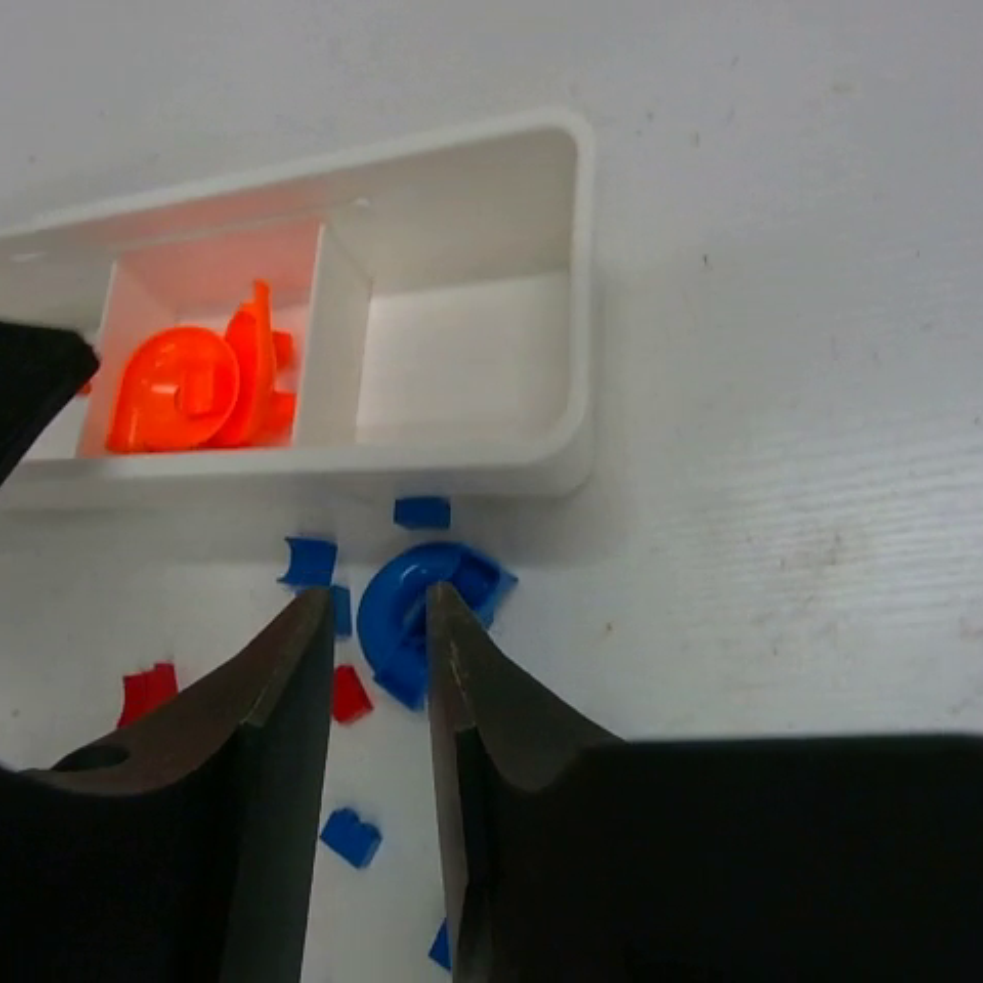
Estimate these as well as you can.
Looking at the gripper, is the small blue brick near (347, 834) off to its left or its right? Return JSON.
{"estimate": "left"}
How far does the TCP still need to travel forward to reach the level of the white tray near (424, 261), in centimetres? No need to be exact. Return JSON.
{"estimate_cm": 15}
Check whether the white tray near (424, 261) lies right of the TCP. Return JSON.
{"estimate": true}
